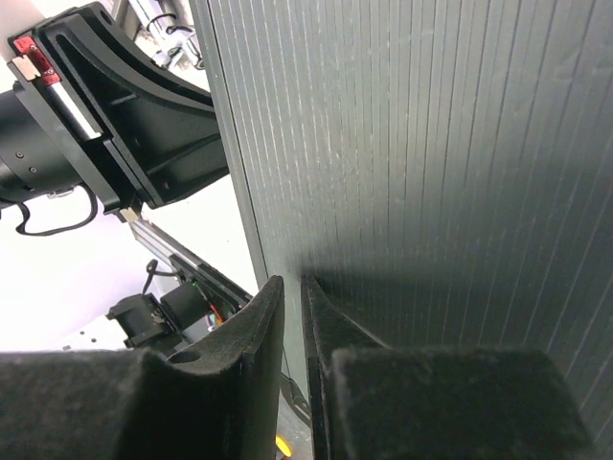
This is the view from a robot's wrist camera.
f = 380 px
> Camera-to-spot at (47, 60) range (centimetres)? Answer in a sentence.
The depth is 16.1 centimeters.
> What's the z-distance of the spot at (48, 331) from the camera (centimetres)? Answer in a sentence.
It's roughly 73.6 centimeters from the lens.
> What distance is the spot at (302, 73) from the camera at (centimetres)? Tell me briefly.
Roughly 10.5 centimeters from the viewpoint.
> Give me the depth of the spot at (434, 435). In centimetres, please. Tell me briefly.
Approximately 3.0 centimeters.
